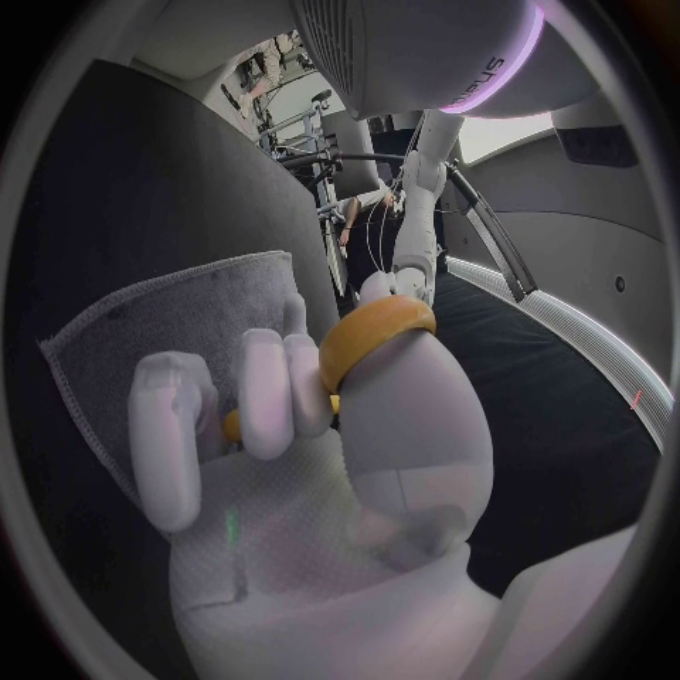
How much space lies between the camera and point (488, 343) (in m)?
1.19

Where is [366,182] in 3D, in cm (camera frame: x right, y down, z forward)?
(23.8, -96.9, 125.9)

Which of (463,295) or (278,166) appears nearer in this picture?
(278,166)

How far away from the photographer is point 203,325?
12.5 centimetres

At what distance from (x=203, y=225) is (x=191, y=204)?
19 mm

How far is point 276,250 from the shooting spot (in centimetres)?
28.7

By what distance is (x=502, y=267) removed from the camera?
0.57m

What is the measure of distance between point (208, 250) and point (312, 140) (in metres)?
1.48

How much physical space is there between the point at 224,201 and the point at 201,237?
0.185 ft

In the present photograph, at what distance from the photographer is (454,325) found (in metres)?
1.52

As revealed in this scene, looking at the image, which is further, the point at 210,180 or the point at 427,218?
the point at 427,218

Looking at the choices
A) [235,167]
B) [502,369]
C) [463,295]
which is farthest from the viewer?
[463,295]

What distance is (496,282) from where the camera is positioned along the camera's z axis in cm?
154.2

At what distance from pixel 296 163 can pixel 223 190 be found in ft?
2.26

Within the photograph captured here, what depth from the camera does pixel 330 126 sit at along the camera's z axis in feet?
3.71

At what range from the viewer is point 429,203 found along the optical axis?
43.7cm

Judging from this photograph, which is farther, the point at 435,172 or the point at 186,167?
the point at 435,172

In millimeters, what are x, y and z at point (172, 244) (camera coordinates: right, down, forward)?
(-118, -56, 102)

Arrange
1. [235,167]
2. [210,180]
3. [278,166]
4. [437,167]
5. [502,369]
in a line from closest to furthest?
[210,180]
[235,167]
[278,166]
[437,167]
[502,369]

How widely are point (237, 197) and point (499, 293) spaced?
7.492 ft

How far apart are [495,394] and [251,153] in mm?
1352

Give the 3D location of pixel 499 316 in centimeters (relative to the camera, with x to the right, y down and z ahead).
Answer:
(149.7, -17.1, 135.2)

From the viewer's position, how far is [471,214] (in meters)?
0.62
